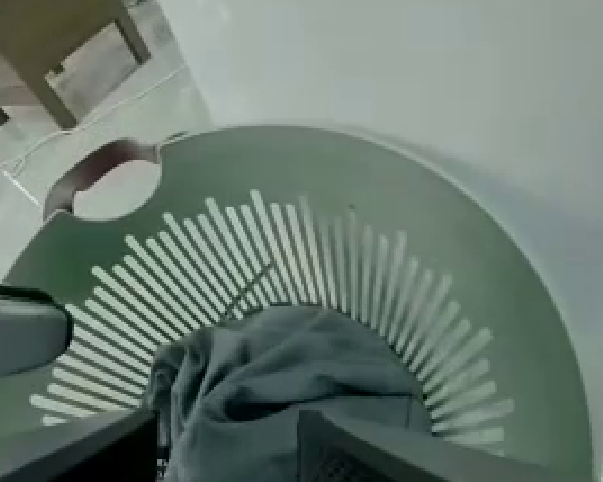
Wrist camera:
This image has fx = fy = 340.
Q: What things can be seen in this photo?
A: A slotted basket with a handle, dark fabric inside it, a piece of wooden furniture with legs, a thin cable on the floor, a pale wall-like surface, and parts of the gripper.
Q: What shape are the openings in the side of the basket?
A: Long, narrow slots
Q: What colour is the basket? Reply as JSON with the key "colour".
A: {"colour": "green"}
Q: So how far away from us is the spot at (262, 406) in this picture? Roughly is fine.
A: 23 cm
